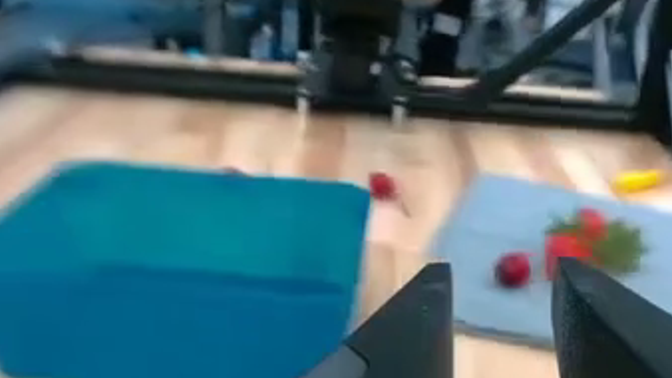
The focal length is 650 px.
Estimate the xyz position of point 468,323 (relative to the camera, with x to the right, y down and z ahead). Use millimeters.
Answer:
(81, 82, 386)

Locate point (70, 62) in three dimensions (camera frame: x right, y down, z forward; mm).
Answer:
(-298, -145, 789)

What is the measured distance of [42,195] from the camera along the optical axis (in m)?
0.39

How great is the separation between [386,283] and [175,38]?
7.689 feet

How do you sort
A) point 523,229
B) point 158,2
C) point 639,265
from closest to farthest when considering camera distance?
point 639,265 < point 523,229 < point 158,2

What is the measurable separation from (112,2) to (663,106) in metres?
3.81

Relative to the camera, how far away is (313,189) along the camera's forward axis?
1.337 ft

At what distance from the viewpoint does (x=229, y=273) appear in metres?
0.43

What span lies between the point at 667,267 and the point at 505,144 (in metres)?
0.26

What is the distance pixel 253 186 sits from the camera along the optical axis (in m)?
0.41

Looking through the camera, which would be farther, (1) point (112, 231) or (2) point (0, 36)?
(2) point (0, 36)

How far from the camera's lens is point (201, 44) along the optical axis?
98.68 inches

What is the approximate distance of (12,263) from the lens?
0.36m

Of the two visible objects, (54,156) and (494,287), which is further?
(54,156)

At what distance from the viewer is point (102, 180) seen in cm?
41.9

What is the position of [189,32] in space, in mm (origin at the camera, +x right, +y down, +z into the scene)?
(-545, -600, 2570)

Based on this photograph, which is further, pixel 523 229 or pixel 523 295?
pixel 523 229

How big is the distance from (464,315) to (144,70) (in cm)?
53.9

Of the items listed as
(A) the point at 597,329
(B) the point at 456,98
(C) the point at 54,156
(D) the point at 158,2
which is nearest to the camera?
(A) the point at 597,329

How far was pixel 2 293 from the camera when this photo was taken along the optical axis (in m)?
0.31

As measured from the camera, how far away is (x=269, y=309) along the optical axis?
0.30 m

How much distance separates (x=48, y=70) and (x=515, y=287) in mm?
579

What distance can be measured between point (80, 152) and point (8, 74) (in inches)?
8.19
